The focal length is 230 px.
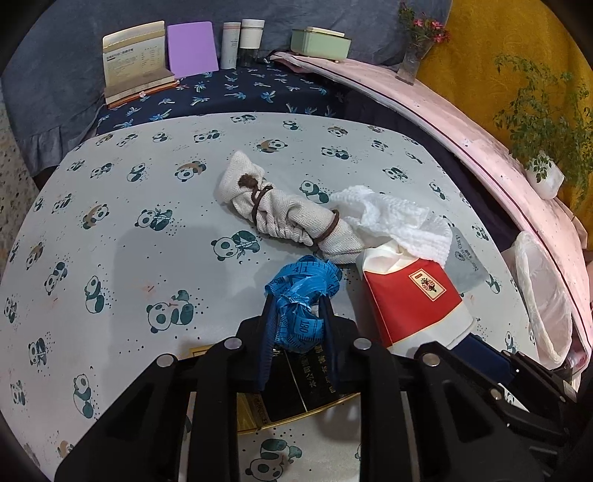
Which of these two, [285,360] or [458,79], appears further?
[458,79]

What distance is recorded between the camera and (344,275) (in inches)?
6.57

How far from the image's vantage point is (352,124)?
0.340 m

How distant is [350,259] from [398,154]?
9.31 inches

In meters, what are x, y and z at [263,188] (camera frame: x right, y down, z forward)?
(-0.025, -0.039, 0.167)

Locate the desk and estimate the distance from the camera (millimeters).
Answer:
[111, 230], 154 millimeters

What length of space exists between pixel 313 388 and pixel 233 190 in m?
0.145

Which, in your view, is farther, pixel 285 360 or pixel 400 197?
pixel 400 197

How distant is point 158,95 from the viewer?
41.2cm

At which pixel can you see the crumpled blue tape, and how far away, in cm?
(301, 296), 11.3 cm

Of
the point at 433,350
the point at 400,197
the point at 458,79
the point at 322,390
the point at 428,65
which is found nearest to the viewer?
the point at 433,350

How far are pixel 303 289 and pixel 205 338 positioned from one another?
69mm

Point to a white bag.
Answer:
[542,296]

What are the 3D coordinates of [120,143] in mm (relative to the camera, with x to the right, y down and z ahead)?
(-259, -143, 236)

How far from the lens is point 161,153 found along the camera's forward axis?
225 millimetres

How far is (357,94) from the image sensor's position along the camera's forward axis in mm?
589

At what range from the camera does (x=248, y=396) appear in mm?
100

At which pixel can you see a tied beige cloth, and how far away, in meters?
(286, 211), 0.149 meters

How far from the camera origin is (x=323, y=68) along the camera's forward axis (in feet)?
1.766

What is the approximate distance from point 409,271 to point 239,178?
0.460 feet

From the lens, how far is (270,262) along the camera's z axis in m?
0.164

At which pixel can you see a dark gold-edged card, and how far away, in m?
[297, 385], 0.108 m
